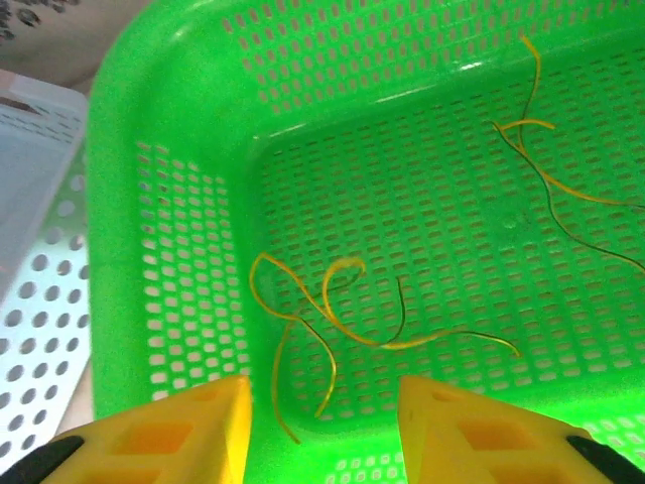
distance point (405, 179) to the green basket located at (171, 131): 13 centimeters
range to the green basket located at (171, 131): 20 centimeters
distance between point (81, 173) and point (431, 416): 21 centimeters
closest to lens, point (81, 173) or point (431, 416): Point (431, 416)
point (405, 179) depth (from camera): 24 centimeters
